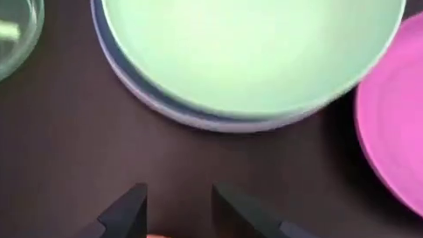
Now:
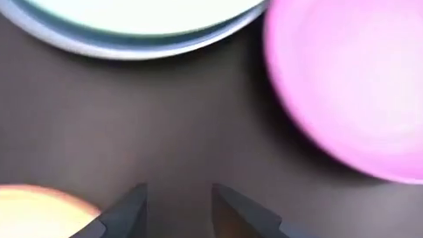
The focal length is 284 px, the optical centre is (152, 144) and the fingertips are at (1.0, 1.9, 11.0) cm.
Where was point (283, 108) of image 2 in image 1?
[369, 162]
